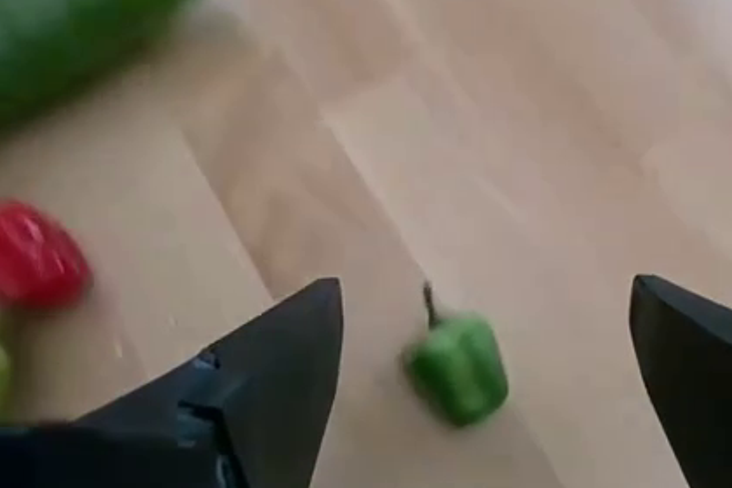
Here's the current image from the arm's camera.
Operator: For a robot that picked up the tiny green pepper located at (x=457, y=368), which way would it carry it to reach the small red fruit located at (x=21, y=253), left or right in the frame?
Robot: Left
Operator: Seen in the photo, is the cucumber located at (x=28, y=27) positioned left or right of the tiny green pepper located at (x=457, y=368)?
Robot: Left
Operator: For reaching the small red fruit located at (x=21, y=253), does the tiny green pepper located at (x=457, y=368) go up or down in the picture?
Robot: Up
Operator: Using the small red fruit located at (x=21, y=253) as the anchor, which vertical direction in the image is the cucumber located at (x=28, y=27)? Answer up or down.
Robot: Up
